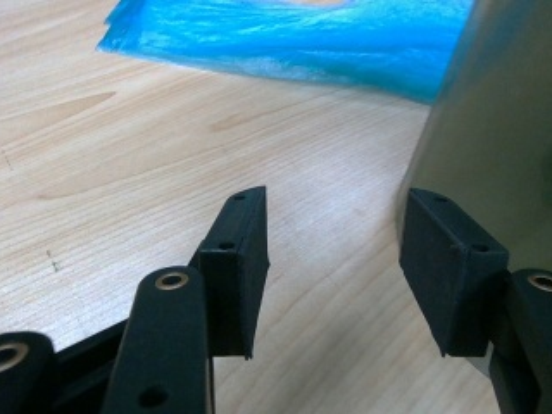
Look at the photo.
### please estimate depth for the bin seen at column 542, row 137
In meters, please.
Roughly 0.100 meters.

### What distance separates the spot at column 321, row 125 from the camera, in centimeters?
22.1 centimeters, roughly.

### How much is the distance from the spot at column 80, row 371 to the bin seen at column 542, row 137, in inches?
~4.9 inches

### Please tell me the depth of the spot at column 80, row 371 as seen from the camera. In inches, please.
Close to 2.6 inches.

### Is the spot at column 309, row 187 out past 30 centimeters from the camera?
No

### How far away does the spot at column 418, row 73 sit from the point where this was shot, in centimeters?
Close to 24.1 centimeters.

